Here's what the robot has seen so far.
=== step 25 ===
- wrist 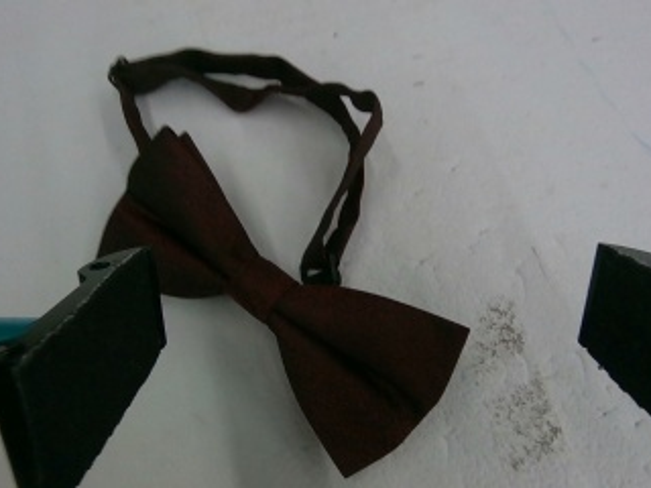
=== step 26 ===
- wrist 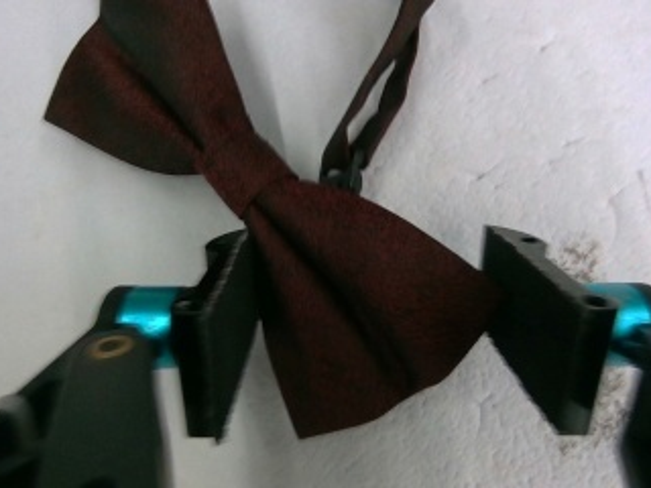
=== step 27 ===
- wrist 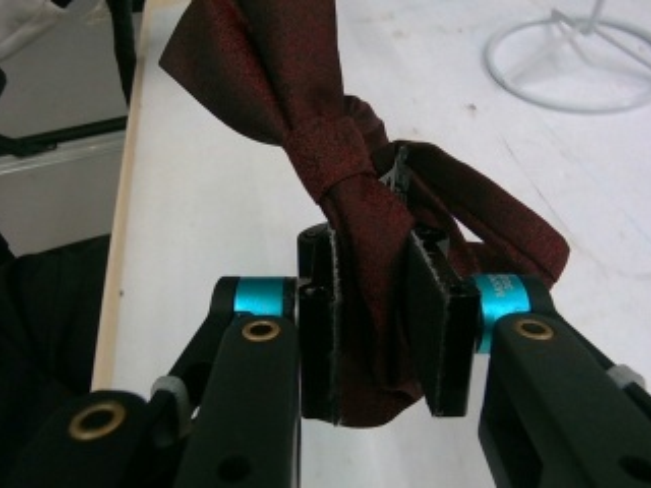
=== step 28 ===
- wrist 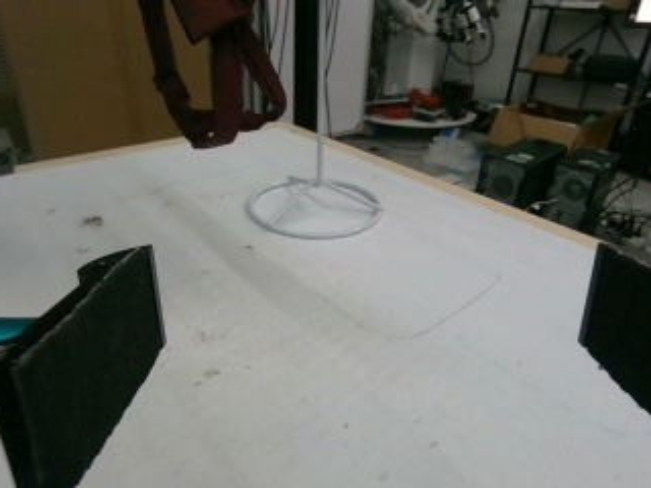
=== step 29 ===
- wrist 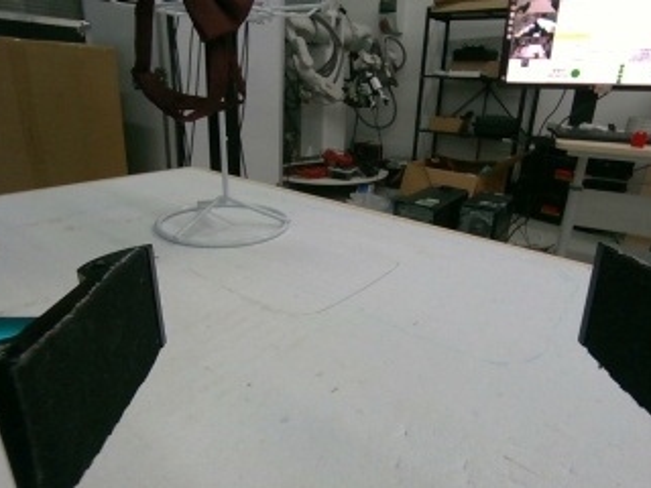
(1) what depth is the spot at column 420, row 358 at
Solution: The camera depth at the spot at column 420, row 358 is 25.8cm.
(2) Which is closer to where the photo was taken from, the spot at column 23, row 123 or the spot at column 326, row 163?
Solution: From the camera's viewpoint, the closer of the spot at column 23, row 123 and the spot at column 326, row 163 is the spot at column 23, row 123.
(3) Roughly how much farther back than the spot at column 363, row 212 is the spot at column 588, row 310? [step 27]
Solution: The front-to-back separation from the spot at column 363, row 212 back to the spot at column 588, row 310 is 12.6cm.
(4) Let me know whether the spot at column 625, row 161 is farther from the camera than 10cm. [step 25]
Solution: Yep.
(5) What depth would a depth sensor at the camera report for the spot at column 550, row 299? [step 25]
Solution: From where the picture was taken, the spot at column 550, row 299 is about 16.1cm away.
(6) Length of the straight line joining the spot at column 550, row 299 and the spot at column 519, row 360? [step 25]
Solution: The estimated distance from the spot at column 519, row 360 to the spot at column 550, row 299 is 2.6cm.
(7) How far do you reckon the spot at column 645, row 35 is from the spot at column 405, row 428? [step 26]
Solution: The vector from the spot at column 645, row 35 to the spot at column 405, row 428 has a length of 12.9cm.
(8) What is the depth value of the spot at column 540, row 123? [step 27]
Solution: The spot at column 540, row 123 lies at roughly 31.4cm from the camera.
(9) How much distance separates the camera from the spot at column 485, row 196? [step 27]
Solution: From where the picture was taken, the spot at column 485, row 196 is about 10.0cm away.
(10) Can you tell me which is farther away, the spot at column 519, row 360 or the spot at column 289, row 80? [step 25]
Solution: Between the spot at column 289, row 80 and the spot at column 519, row 360, the one that lies farther from the camera is the spot at column 289, row 80.
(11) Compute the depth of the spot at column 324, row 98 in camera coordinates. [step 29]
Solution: Seen from the camera, the spot at column 324, row 98 lies at a depth of 297.2cm.
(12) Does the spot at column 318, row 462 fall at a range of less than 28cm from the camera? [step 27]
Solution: Yep.
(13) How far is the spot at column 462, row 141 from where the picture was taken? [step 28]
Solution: Along the camera's viewing axis, the spot at column 462, row 141 is 288.5cm out.
